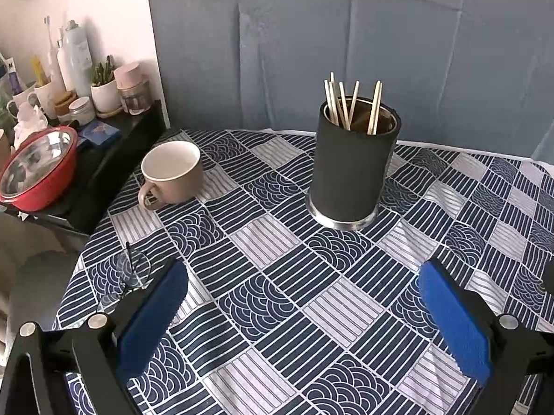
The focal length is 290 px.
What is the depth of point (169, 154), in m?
0.441
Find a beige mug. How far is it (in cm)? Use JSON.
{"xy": [171, 168], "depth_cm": 43.6}
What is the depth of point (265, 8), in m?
0.435
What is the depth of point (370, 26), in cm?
44.1
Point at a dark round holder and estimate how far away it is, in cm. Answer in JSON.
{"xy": [350, 161], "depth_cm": 34.8}
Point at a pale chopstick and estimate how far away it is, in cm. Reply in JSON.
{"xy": [345, 113], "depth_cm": 38.7}
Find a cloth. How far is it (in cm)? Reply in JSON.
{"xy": [301, 359], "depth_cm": 27.5}
